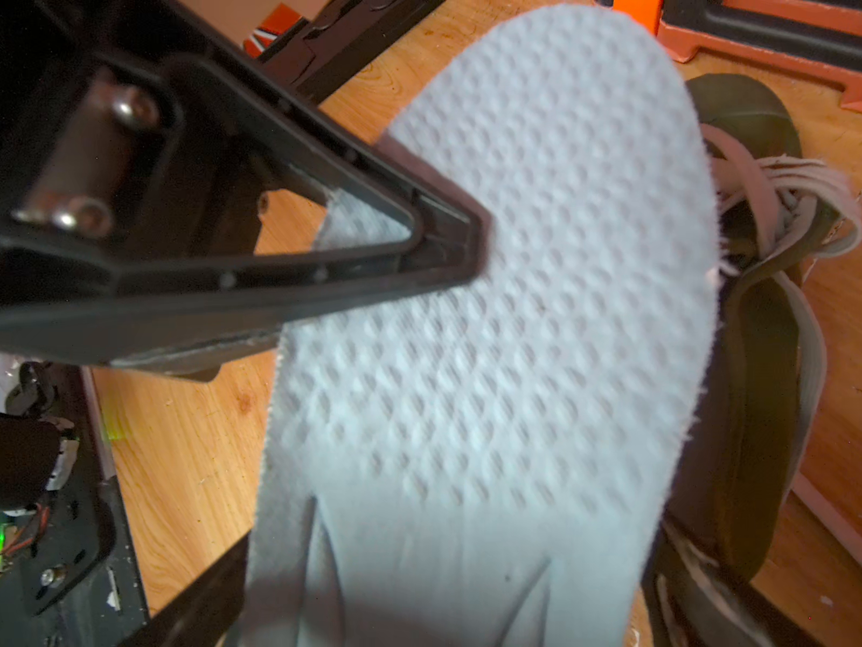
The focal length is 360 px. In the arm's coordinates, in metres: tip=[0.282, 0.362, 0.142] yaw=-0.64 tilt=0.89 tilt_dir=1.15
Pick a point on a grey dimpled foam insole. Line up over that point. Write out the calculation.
Grey dimpled foam insole: at (477, 425)
Spot straight below the gripper: (470, 522)
Offset right in the image ~ 0.010 m
Offset up in the image ~ 0.019 m
Image right, in the arm's axes = (cos(yaw), sin(yaw)) = (cos(-0.64), sin(-0.64)) = (0.802, -0.597)
Image up, in the arm's axes = (-sin(yaw), cos(yaw)) = (0.597, 0.802)
Move = offset right * image right + offset up * image up = 0.010 * (0.802, -0.597) + 0.019 * (0.597, 0.802) = (0.019, 0.009) m
Target = tip + move = (0.282, 0.362) + (0.019, 0.009) = (0.301, 0.371) m
Length of the move = sqrt(0.019**2 + 0.009**2) = 0.021 m
Lined up to begin with (within 0.02 m)? 0.021 >= 0.02, so no
